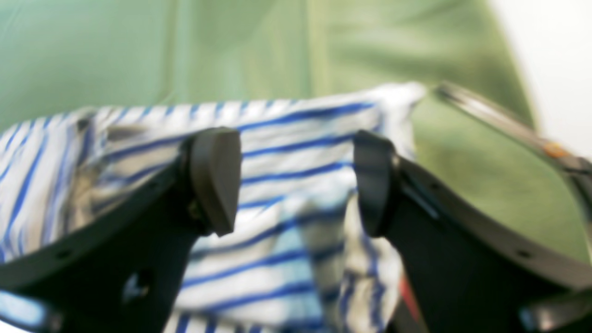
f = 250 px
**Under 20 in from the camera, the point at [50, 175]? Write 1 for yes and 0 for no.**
1

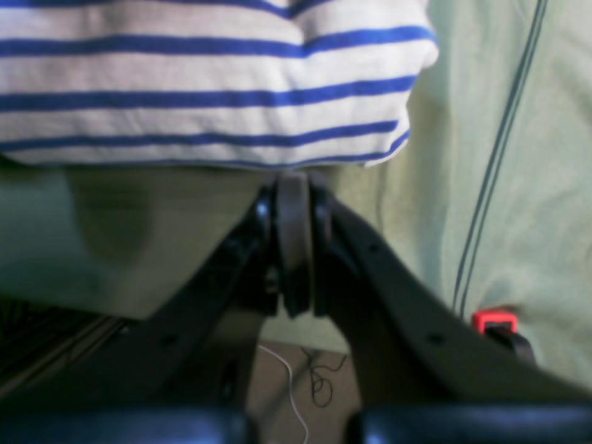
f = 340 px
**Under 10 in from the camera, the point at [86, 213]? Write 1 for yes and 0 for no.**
1

